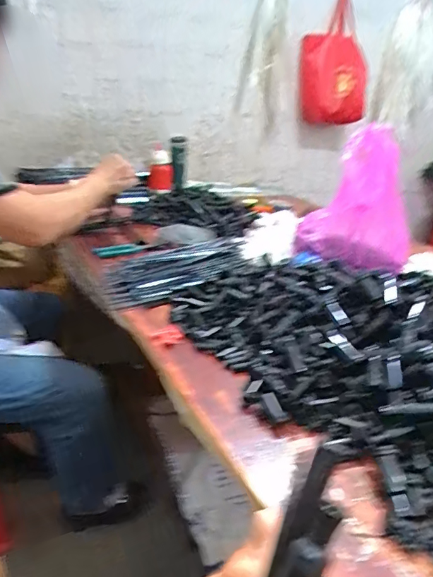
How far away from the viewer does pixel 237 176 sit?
1916 millimetres

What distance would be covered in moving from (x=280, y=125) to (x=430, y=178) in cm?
98.8

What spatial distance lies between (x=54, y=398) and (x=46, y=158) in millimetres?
1029

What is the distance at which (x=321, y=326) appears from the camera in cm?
64.1

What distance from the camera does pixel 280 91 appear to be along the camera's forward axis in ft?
5.79

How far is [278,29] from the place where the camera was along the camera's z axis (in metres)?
1.61

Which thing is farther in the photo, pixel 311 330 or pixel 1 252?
pixel 1 252

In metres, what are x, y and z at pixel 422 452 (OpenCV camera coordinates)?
(0.212, 0.169, 0.469)

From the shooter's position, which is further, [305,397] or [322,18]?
[322,18]

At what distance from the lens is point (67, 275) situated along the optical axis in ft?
4.68

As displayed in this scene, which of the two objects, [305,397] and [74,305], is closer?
[305,397]

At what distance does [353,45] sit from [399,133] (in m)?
0.47

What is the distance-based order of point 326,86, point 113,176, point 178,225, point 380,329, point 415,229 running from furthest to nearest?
1. point 415,229
2. point 326,86
3. point 178,225
4. point 113,176
5. point 380,329

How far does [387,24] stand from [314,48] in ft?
1.02

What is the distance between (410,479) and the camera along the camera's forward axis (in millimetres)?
433

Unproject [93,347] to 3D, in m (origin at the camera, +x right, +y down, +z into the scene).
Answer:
(-0.519, 0.250, 1.925)

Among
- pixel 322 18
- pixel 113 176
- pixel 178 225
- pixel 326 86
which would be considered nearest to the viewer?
pixel 113 176

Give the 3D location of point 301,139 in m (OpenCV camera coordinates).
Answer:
(0.367, -0.643, 1.968)

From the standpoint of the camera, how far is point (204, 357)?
646mm

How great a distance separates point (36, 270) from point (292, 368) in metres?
1.09

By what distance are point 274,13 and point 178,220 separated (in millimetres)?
883

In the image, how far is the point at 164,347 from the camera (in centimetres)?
66.0

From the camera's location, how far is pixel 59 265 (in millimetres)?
1420
